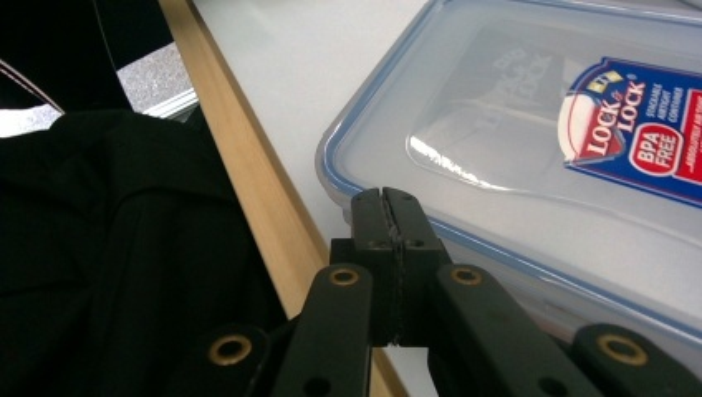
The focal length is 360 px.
Input: Give me the range from the camera to pixel (391, 301). [centimeters] No need to be exact.
Output: 8 cm or so.
Input: Measure the straight-line distance from pixel (93, 245) to pixel (293, 305). [centimeters] No need to be exact.
Output: 15 cm or so.
Input: how far pixel (391, 301) from pixel (217, 240)
[centimeters] No need to be exact.
Output: 16 cm
Input: Need the farther of pixel (298, 101) and pixel (197, 354) from the camera.
Output: Pixel (298, 101), I'd say.
Input: Looking at this photo, would you say pixel (93, 245) is nearer to the camera than pixel (447, 369)?
Output: no
Input: Need depth of pixel (217, 240) from the camera. [centimeters] No need to be exact.
Output: The depth is 22 cm.
Input: What is the distance between the camera and pixel (293, 305)? [centimeters] No need to be exact.
Output: Looks like 18 cm.
